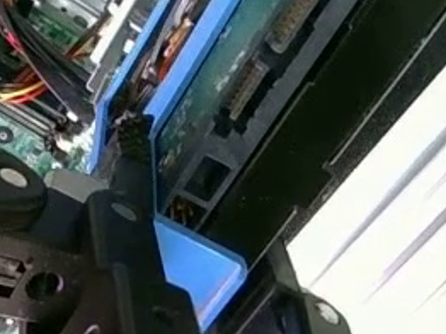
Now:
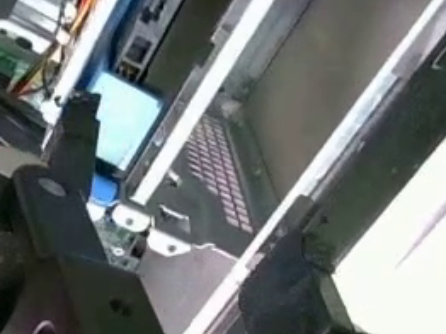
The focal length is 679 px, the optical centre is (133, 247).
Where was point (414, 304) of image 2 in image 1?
[414, 301]
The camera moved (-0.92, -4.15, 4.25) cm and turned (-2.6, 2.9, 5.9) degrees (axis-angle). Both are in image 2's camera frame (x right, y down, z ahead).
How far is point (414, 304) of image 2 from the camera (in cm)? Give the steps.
Match in image 1: (414, 301)
Lens distortion: small
Corrected for the turn = (414, 301) rotated by (2.6, -2.9, -5.9) degrees = (377, 243)
Disparity in y = 243 - 304 = -61 px
Pixels from centre = 243 - 247 = -4 px
Depth = (focal length × move down - pixels from centre × move ahead) / disparity = (679 × (-4.15) - (-4) × 4.25) / (-61) = (-2817.85 - (-17)) / (-61) = -2800.85 / (-61) = 45.9 cm
